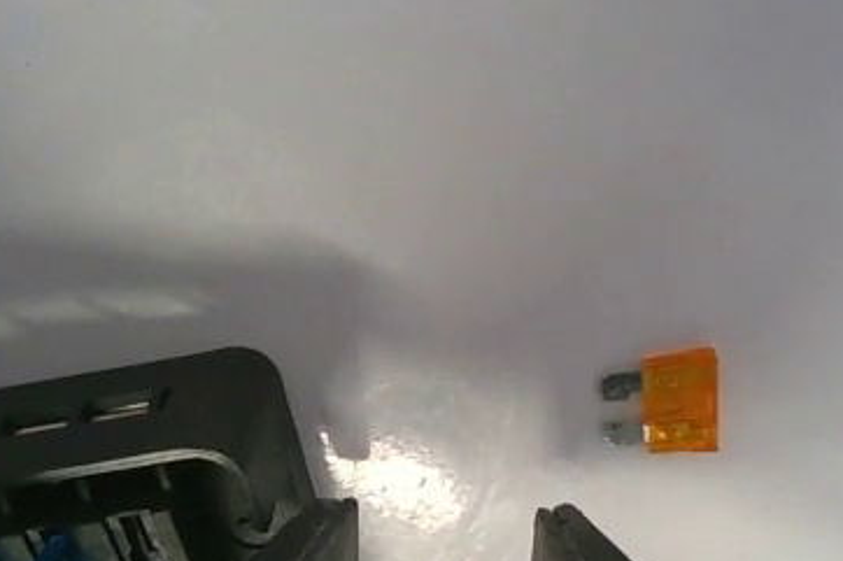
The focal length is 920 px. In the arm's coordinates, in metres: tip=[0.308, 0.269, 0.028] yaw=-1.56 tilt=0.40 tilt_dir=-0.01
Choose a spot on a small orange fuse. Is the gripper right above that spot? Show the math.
Small orange fuse: at (674, 382)
Where the gripper would land: (428, 472)
Offset right in the image: about 0.041 m
Offset up in the image: about 0.019 m
Image right, in the arm's axes = (cos(yaw), sin(yaw)) = (cos(-1.56), sin(-1.56)) = (0.011, -1.000)
Image up, in the arm's axes = (-sin(yaw), cos(yaw)) = (1.000, 0.011)
Move = offset right * image right + offset up * image up = 0.041 * (0.011, -1.000) + 0.019 * (1.000, 0.011) = (0.019, -0.041) m
Goal = tip + move = (0.308, 0.269) + (0.019, -0.041) = (0.327, 0.228) m
Distance to move = sqrt(0.019^2 + (-0.041)^2) = 0.045 m
Lined up (within 0.02 m)? 0.045 >= 0.02, so no
